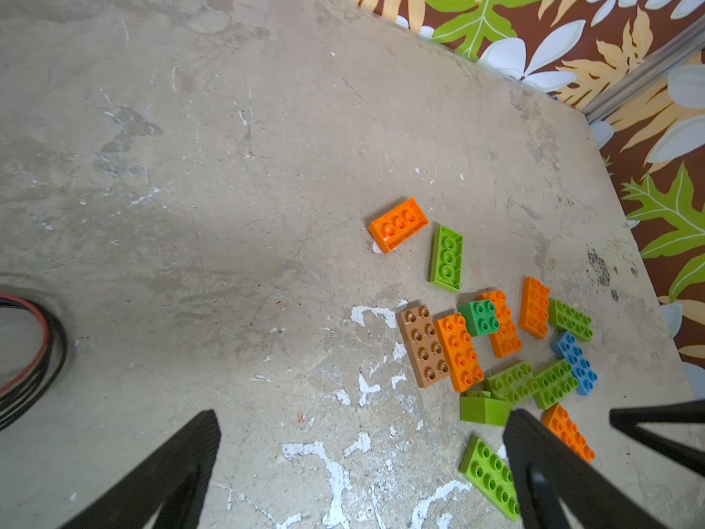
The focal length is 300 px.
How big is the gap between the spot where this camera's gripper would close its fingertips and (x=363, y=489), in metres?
0.16

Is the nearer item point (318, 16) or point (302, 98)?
point (302, 98)

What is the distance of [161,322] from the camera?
20.5cm

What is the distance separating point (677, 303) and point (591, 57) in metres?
0.46

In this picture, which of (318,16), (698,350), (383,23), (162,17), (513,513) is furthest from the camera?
(698,350)

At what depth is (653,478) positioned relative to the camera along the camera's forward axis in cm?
35.1

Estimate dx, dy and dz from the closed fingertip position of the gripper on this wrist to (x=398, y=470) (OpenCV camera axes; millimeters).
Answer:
(32, 103, 139)

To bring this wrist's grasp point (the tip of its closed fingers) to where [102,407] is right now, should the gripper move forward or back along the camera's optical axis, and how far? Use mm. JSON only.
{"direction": "forward", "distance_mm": 86}

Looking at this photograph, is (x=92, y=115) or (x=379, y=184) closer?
(x=92, y=115)

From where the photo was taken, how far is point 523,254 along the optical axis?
1.252 ft

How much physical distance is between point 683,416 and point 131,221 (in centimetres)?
40.3

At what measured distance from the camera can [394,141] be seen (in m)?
0.35

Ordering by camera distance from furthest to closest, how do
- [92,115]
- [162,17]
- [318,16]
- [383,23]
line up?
1. [383,23]
2. [318,16]
3. [162,17]
4. [92,115]

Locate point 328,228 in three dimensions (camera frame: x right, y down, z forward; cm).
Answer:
(-2.2, -3.2, 27.6)

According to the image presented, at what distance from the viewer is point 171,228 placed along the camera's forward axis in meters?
0.23

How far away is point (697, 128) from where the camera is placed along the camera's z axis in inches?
19.77

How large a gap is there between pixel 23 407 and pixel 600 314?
1.898ft

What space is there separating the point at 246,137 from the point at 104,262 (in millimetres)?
144

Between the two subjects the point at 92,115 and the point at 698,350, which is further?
the point at 698,350

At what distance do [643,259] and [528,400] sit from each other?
0.49 metres

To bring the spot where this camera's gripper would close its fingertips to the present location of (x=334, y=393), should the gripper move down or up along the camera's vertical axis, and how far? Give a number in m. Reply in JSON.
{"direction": "down", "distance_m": 0.045}

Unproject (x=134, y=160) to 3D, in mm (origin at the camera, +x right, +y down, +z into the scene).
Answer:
(-163, -73, 229)

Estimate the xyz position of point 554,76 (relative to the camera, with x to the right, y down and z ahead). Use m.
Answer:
(0.411, -0.356, 0.575)

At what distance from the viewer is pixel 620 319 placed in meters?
0.43

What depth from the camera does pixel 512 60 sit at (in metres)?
0.54

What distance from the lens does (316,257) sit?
0.26 m

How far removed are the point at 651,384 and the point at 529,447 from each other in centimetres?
51.3
